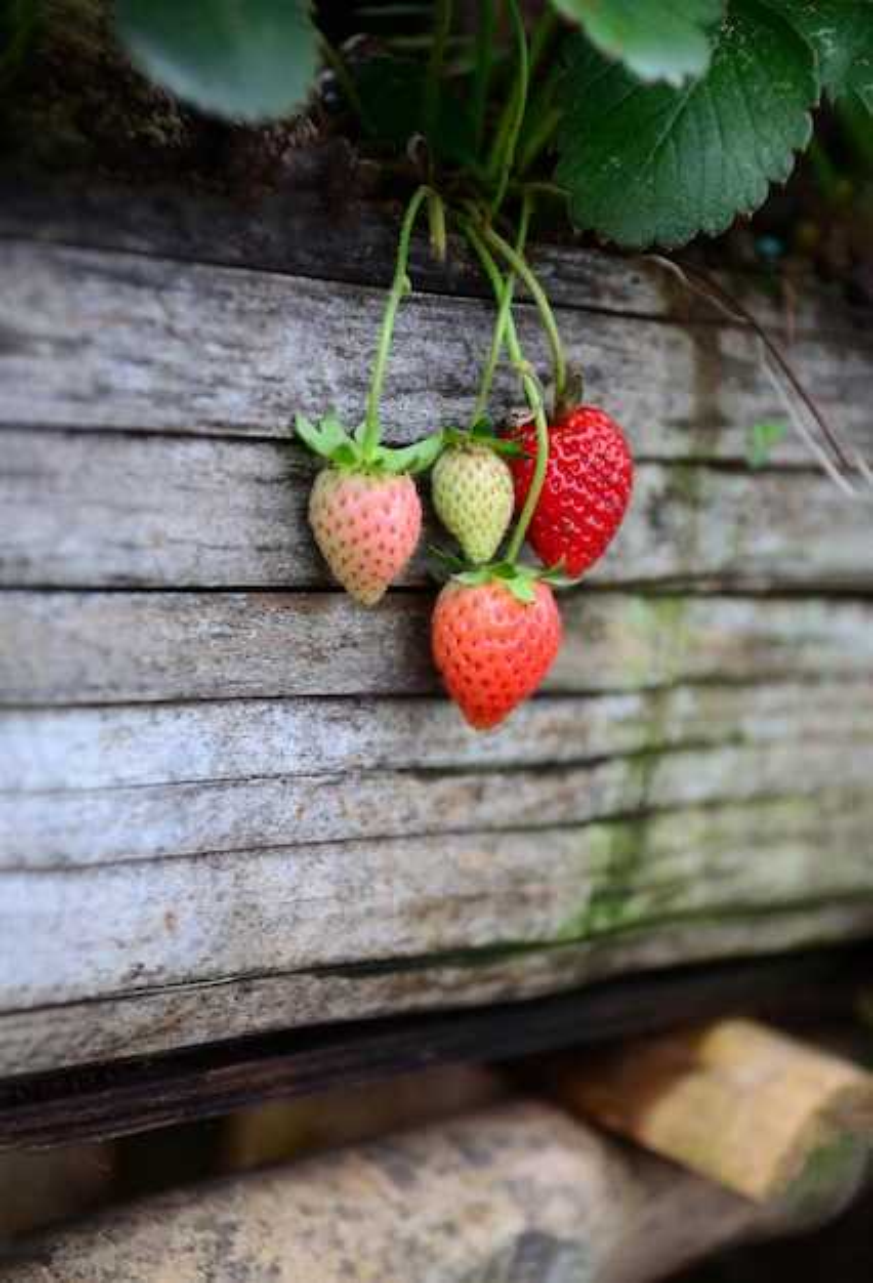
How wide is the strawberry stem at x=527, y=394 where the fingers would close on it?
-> 3mm
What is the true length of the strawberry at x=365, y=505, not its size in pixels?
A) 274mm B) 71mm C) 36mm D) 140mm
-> C
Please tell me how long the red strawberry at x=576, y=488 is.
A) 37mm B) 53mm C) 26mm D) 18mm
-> A
